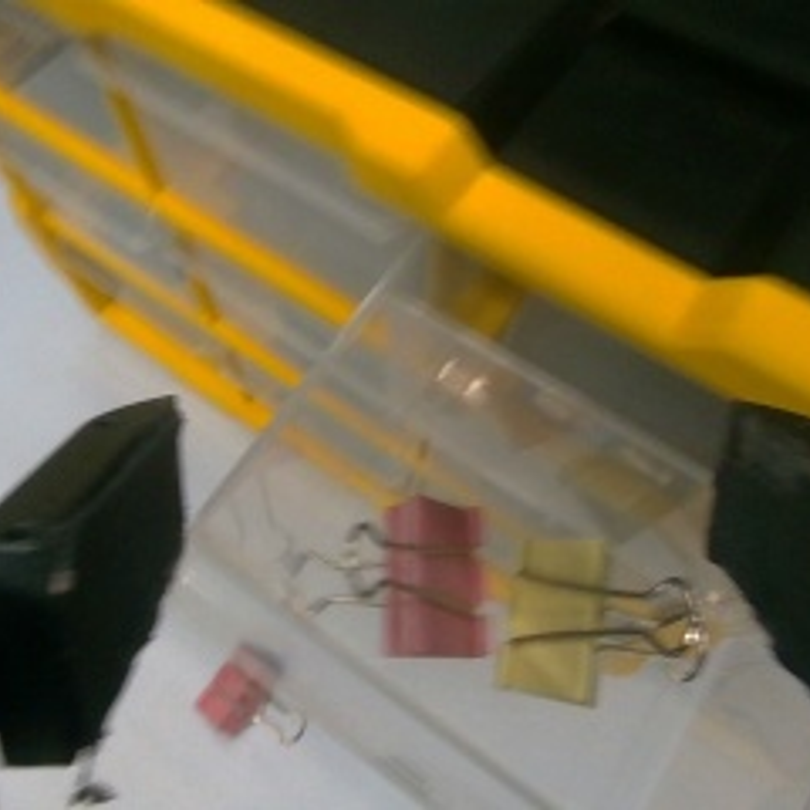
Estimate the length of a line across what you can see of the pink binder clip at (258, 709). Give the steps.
Actual size ≈ 5.4 cm
Edges: (220, 671), (292, 743)
Size in pixels = sqrt((292 - 220)^2 + (743 - 671)^2) = 102 px
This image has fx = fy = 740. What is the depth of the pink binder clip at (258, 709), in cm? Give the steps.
Distance = focal length * actual size / size in pixels = 740 * 5.4 / 102 = 39.2 cm
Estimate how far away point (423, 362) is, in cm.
17.0
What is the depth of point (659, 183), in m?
0.153
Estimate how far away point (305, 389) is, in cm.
15.6
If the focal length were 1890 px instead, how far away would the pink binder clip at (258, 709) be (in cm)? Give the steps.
Distance = focal length * actual size / size in pixels = 1890 * 5.4 / 102 = 100.1 cm
